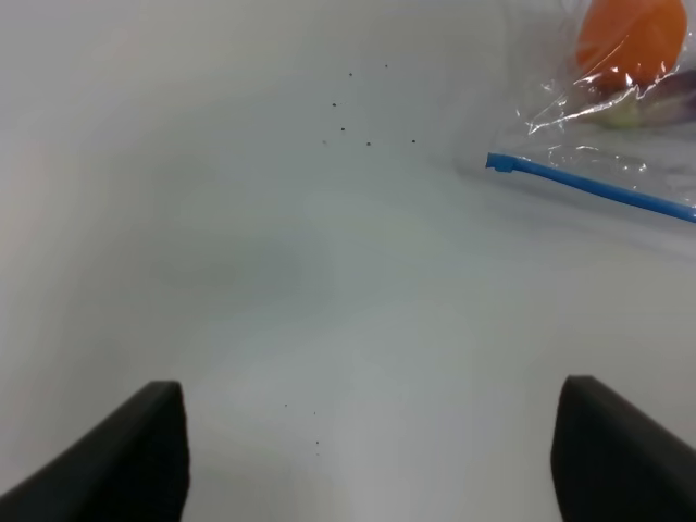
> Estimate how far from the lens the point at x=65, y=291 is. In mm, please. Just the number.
397
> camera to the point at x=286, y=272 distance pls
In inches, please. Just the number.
16.1
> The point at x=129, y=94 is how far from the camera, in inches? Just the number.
19.6
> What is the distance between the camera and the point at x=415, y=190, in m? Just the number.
0.450
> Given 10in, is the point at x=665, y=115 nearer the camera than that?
no
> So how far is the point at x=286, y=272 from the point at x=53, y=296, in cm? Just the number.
13.8
